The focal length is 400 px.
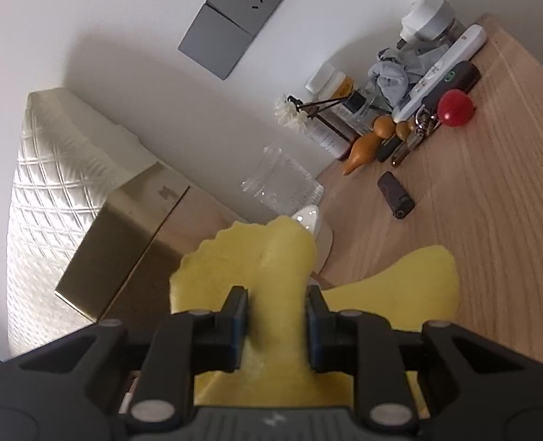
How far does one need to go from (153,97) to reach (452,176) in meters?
0.502

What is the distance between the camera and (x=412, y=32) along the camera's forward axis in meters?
0.422

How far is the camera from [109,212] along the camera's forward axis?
0.741 ft

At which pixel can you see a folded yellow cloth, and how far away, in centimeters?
[281,284], 12.1 centimeters

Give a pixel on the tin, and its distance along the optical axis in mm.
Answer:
[124,252], 225 mm

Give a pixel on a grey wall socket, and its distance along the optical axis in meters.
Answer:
[235,19], 0.512 meters

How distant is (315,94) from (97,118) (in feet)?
1.287

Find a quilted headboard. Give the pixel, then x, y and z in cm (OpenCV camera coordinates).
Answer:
(59, 196), at (-36.1, -3.7, 62.2)

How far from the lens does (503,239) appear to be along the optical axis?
0.205 metres

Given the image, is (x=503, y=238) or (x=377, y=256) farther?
(x=377, y=256)

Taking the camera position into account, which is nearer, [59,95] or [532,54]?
[532,54]

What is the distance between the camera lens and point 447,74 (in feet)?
1.205

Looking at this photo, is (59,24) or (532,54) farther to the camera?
(59,24)

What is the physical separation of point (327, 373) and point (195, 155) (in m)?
0.614

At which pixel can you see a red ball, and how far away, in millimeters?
(455,108), 309 millimeters

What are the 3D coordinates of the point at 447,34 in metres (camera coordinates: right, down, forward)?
(0.205, -0.214, 0.404)

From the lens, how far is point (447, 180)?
29.6cm

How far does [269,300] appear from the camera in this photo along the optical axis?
11.7cm

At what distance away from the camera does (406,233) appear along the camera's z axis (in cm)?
30.2

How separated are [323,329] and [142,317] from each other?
0.529 ft

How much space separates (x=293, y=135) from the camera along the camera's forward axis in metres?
0.609

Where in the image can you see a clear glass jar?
[281, 180]

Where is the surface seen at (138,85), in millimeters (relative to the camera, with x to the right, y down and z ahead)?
(-220, -222, 618)
